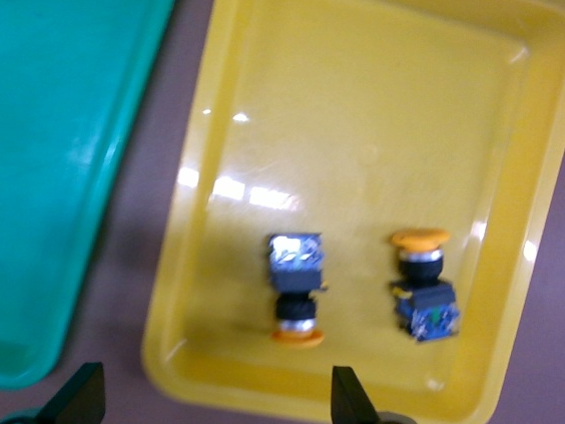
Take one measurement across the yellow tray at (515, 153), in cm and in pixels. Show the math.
Real span ≈ 26.5 cm
Edges: (182, 162), (540, 238)
Span in the image = sqrt((540 - 182)^2 + (238 - 162)^2) = 366 px
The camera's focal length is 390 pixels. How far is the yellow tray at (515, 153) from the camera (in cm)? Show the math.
Distance = focal length * real span / span in the image = 390 * 26.5 / 366 = 28.2 cm
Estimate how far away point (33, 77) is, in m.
0.264
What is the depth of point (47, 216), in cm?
27.0
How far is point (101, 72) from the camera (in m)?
0.268
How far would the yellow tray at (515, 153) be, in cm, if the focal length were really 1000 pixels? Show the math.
Distance = focal length * real span / span in the image = 1000 * 26.5 / 366 = 72.4 cm
